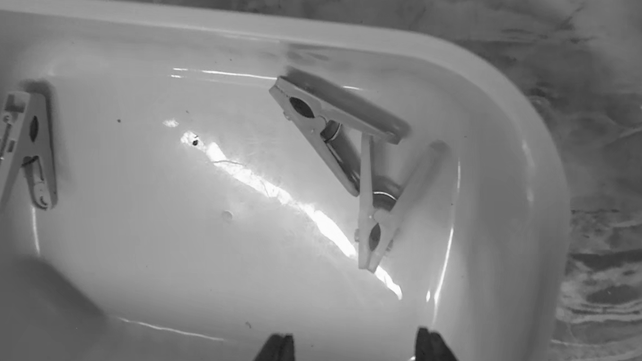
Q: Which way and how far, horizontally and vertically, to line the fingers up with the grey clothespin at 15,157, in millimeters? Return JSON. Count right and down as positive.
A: {"right_mm": -152, "down_mm": -9}
